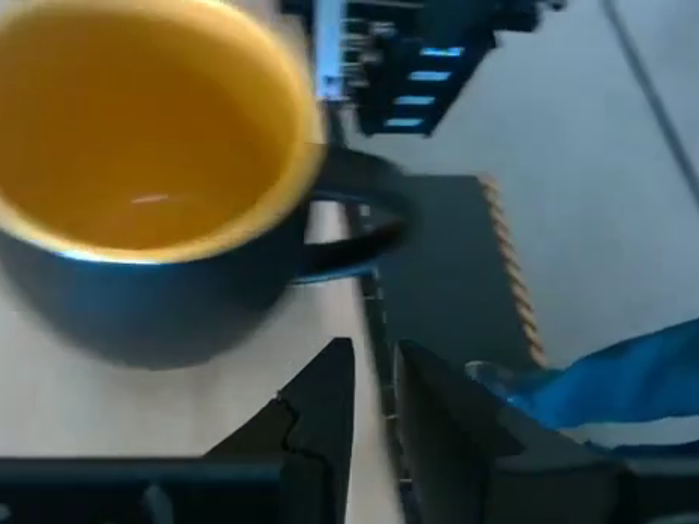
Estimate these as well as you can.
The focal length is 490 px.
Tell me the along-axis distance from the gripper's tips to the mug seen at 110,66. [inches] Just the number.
2.1

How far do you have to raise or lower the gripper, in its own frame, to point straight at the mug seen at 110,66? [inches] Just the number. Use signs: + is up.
2.5

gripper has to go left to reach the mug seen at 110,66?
yep

